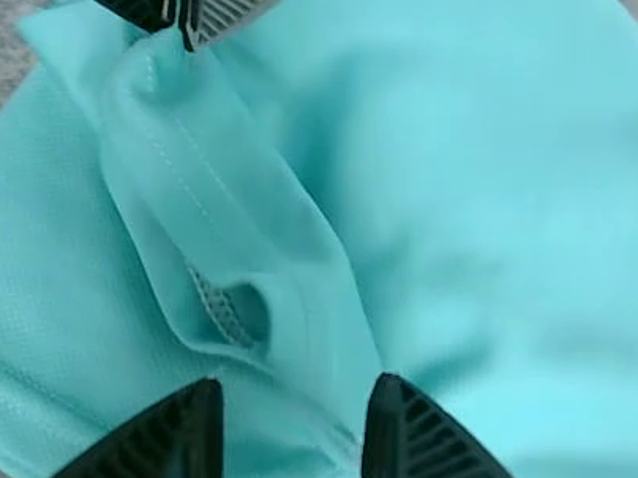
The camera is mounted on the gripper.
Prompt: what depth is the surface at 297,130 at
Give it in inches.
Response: 8.0 in

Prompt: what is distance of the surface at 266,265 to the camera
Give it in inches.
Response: 6.8 in

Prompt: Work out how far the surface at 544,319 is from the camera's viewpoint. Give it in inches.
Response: 7.4 in

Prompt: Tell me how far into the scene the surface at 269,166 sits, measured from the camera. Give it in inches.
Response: 7.1 in

